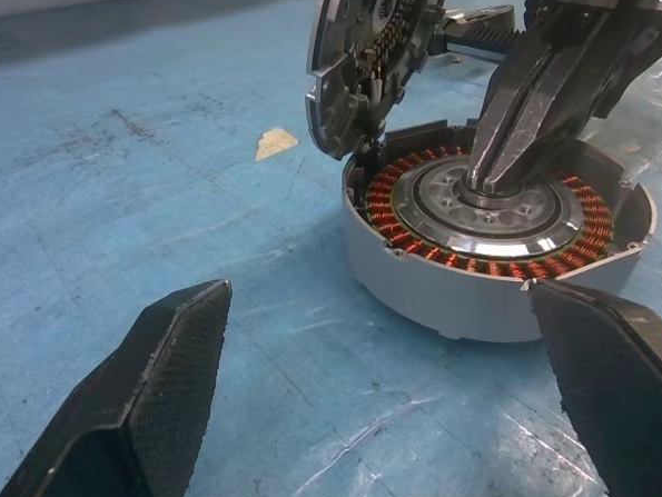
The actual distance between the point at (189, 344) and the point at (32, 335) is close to 9.7 cm.
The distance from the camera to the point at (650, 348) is 6.5 cm.
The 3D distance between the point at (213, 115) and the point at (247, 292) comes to 16.3 cm.
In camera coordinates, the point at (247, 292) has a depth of 15.3 cm.
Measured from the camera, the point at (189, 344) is 7.8 cm away.
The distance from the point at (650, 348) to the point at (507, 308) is 4.6 cm.
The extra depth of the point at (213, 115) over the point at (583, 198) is 13.2 cm.
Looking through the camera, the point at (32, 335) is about 14.1 cm away.
